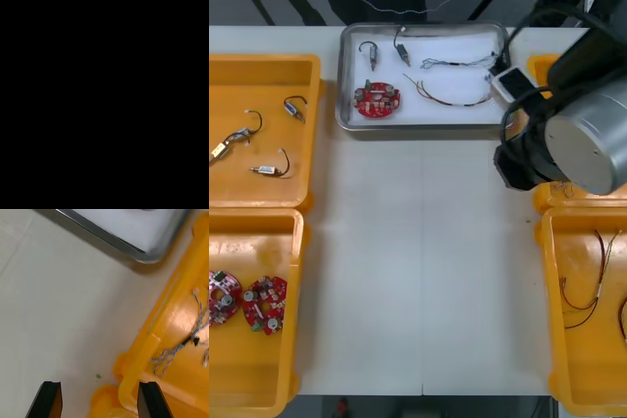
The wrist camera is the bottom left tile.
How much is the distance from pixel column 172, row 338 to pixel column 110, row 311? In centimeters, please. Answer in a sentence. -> The real-world distance between pixel column 172, row 338 and pixel column 110, row 311 is approximately 10.7 centimeters.
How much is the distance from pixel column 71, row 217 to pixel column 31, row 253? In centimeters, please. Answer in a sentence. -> The real-world distance between pixel column 71, row 217 and pixel column 31, row 253 is approximately 7.3 centimeters.
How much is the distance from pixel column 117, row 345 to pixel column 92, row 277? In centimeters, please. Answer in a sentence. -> The real-world distance between pixel column 117, row 345 and pixel column 92, row 277 is approximately 10.8 centimeters.
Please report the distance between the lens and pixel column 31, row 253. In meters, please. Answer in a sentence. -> Pixel column 31, row 253 sits 0.229 meters from the camera.
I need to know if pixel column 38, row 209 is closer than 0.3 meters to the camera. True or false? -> True.
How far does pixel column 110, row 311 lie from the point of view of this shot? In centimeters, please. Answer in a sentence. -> Pixel column 110, row 311 is at a depth of 25.6 centimeters.
